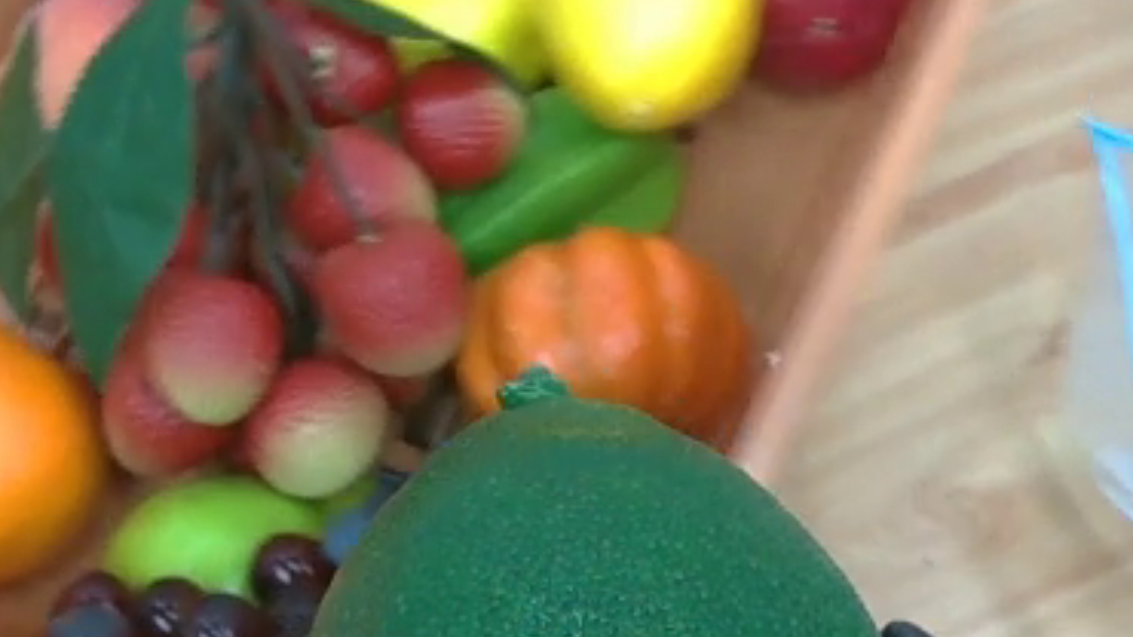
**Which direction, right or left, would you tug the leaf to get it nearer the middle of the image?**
right

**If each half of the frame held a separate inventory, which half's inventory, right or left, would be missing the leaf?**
right

